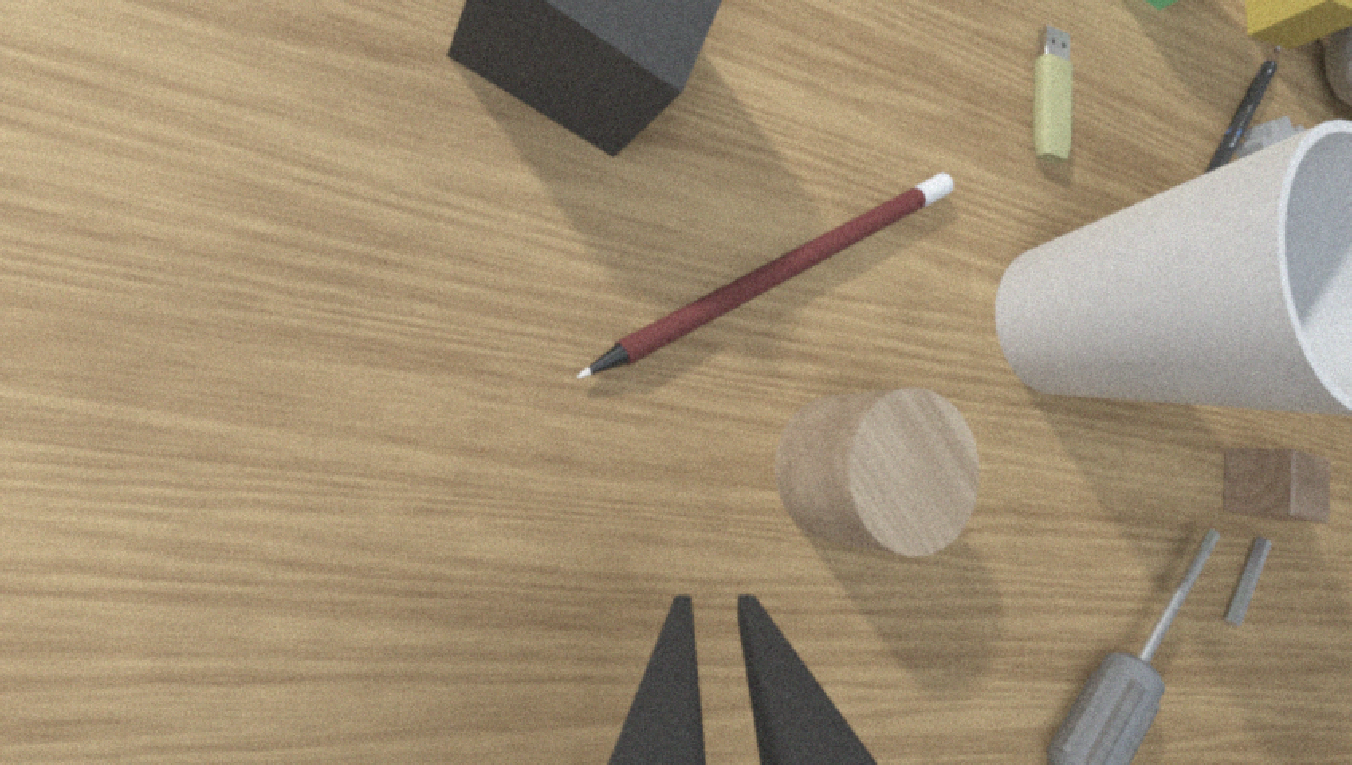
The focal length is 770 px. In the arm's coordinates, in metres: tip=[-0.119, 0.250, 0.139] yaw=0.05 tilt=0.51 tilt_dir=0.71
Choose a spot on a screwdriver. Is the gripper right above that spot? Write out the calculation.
Screwdriver: pixel (1123, 689)
Spot straight below the gripper: (606, 563)
Offset right in the picture: about 0.180 m
Offset up in the picture: about -0.051 m
Picture right, in the arm's axes = (cos(yaw), sin(yaw)) = (cos(0.05), sin(0.05)) = (0.999, 0.050)
Picture up, in the arm's axes = (-sin(yaw), cos(yaw)) = (-0.050, 0.999)
Move = offset right * picture right + offset up * picture up = 0.180 * (0.999, 0.050) + (-0.051) * (-0.050, 0.999) = (0.182, -0.042) m
Goal = tip + move = (-0.119, 0.250) + (0.182, -0.042) = (0.063, 0.208) m
Distance to move = sqrt(0.182^2 + (-0.042)^2) = 0.187 m
Lined up (within 0.02 m)? 0.187 >= 0.02, so no
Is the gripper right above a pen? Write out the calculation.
Pen: pixel (767, 276)
Spot straight below the gripper: (606, 563)
Offset right in the picture: about 0.047 m
Offset up in the picture: about 0.080 m
Picture right, in the arm's axes = (cos(yaw), sin(yaw)) = (cos(0.05), sin(0.05)) = (0.999, 0.050)
Picture up, in the arm's axes = (-sin(yaw), cos(yaw)) = (-0.050, 0.999)
Move = offset right * picture right + offset up * picture up = 0.047 * (0.999, 0.050) + 0.080 * (-0.050, 0.999) = (0.043, 0.082) m
Goal = tip + move = (-0.119, 0.250) + (0.043, 0.082) = (-0.076, 0.332) m
Distance to move = sqrt(0.043^2 + 0.082^2) = 0.093 m
Lined up (within 0.02 m)? 0.093 >= 0.02, so no
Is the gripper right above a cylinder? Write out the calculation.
Cylinder: pixel (879, 470)
Spot straight below the gripper: (606, 563)
Offset right in the picture: about 0.063 m
Offset up in the picture: about 0.025 m
Picture right, in the arm's axes = (cos(yaw), sin(yaw)) = (cos(0.05), sin(0.05)) = (0.999, 0.050)
Picture up, in the arm's axes = (-sin(yaw), cos(yaw)) = (-0.050, 0.999)
Move = offset right * picture right + offset up * picture up = 0.063 * (0.999, 0.050) + 0.025 * (-0.050, 0.999) = (0.062, 0.028) m
Goal = tip + move = (-0.119, 0.250) + (0.062, 0.028) = (-0.057, 0.278) m
Distance to move = sqrt(0.062^2 + 0.028^2) = 0.068 m
Lined up (within 0.02 m)? 0.068 >= 0.02, so no
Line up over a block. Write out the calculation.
Block: pixel (1277, 483)
Spot straight below the gripper: (606, 563)
Offset right in the picture: about 0.271 m
Offset up in the picture: about 0.015 m
Picture right, in the arm's axes = (cos(yaw), sin(yaw)) = (cos(0.05), sin(0.05)) = (0.999, 0.050)
Picture up, in the arm's axes = (-sin(yaw), cos(yaw)) = (-0.050, 0.999)
Move = offset right * picture right + offset up * picture up = 0.271 * (0.999, 0.050) + 0.015 * (-0.050, 0.999) = (0.270, 0.029) m
Goal = tip + move = (-0.119, 0.250) + (0.270, 0.029) = (0.151, 0.279) m
Distance to move = sqrt(0.270^2 + 0.029^2) = 0.272 m
Already lined up (within 0.02 m)? 0.272 >= 0.02, so no
